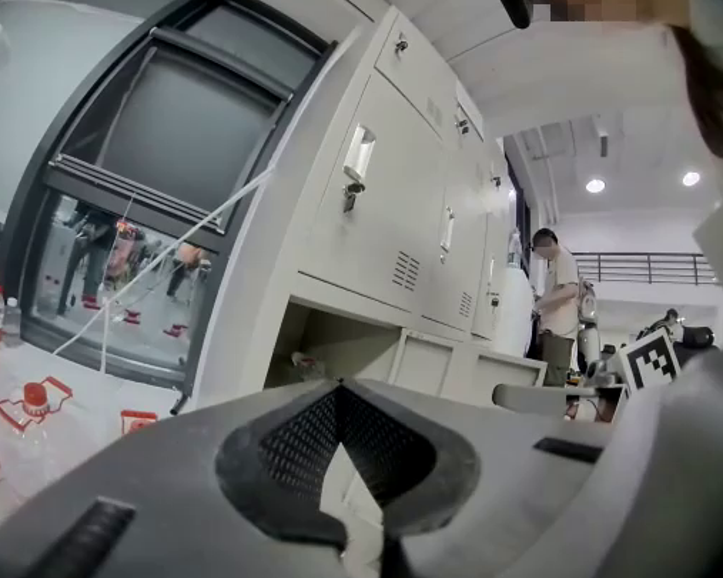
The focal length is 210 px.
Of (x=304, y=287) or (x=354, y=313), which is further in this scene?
(x=354, y=313)

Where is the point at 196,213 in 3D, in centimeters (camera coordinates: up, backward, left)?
(29.5, -68.0, 65.7)

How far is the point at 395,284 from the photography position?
391 mm

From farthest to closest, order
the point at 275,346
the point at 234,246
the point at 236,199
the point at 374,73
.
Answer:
the point at 234,246, the point at 275,346, the point at 236,199, the point at 374,73

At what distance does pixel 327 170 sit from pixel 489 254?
65.2 cm

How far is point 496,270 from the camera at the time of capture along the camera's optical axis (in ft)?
2.57

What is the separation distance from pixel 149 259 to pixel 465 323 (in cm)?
119.3

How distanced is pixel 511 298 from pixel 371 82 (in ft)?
3.10

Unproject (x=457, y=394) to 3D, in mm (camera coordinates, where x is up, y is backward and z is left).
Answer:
(-184, -349, -167)

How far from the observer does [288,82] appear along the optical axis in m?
0.96

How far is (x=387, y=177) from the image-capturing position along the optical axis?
0.36 meters

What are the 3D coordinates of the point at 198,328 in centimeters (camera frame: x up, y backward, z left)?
(-17.9, -74.4, 66.4)

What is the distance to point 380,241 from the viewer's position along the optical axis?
0.36 m

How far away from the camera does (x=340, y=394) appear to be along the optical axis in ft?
0.34

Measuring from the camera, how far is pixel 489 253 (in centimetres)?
70.0

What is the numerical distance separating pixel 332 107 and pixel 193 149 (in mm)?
882

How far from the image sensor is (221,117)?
73.4cm

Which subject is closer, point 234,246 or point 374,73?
point 374,73

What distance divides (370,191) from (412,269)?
0.17 m

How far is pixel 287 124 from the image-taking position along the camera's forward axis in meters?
0.83

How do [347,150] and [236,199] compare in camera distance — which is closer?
[347,150]

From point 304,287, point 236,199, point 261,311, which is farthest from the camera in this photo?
point 236,199

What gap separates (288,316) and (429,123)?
686mm
